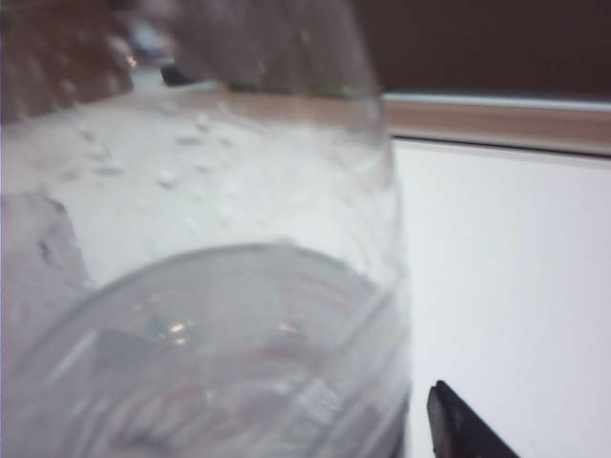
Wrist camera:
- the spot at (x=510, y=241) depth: 299 mm
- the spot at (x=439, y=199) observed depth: 360 mm
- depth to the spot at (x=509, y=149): 428 mm
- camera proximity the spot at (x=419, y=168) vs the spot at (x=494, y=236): the spot at (x=494, y=236)
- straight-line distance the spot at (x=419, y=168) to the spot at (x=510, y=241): 138 mm
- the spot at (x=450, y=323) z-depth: 240 mm
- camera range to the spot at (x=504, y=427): 185 mm
